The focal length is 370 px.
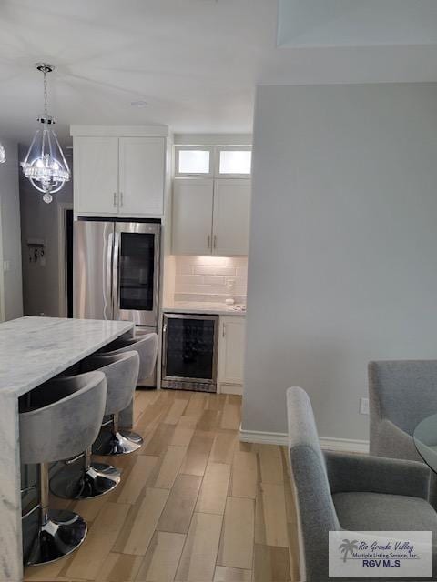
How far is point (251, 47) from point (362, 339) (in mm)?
2067

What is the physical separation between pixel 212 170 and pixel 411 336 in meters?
2.50

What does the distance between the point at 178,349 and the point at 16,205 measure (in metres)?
2.70

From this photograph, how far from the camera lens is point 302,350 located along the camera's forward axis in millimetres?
2779

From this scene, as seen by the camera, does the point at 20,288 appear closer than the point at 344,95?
No

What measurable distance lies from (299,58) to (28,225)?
13.9 ft

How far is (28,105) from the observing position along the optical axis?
10.4 feet

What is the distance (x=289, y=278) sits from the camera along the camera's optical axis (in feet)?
9.02

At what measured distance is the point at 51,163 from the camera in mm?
2594

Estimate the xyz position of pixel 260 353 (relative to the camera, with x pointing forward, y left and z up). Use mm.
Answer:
(2826, -325, -479)

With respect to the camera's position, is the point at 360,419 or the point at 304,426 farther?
the point at 360,419

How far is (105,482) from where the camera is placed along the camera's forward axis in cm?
227

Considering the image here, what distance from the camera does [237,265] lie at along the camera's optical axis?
4309mm

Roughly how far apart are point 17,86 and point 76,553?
3123mm

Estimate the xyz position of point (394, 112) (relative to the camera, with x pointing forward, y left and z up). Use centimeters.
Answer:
(256, -123, 125)

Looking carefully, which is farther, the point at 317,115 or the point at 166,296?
the point at 166,296

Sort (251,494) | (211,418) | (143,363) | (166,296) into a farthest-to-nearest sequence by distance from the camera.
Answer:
(166,296) > (211,418) > (143,363) > (251,494)

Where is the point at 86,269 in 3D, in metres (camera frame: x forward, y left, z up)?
(3.76, 1.34, 0.22)

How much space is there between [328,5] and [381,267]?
65.7 inches

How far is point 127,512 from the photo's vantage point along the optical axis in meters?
2.04

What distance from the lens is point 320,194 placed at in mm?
2668

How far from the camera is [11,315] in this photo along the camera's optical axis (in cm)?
448

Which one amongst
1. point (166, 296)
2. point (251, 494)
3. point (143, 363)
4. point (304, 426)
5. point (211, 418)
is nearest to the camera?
point (304, 426)
